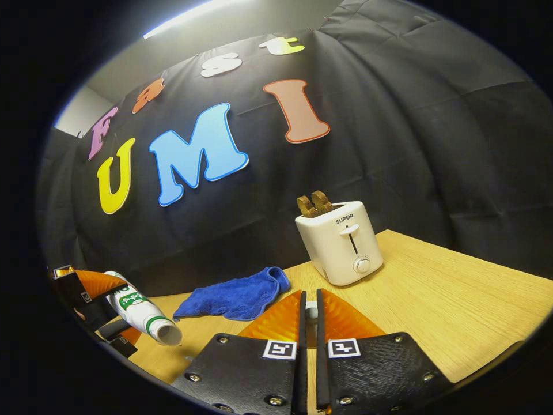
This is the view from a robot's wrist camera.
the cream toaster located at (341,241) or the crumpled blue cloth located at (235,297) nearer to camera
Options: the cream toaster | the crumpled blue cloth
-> the cream toaster
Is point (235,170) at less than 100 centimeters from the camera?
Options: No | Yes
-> Yes
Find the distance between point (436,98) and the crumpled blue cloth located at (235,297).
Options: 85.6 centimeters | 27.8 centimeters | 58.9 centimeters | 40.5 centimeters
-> 85.6 centimeters
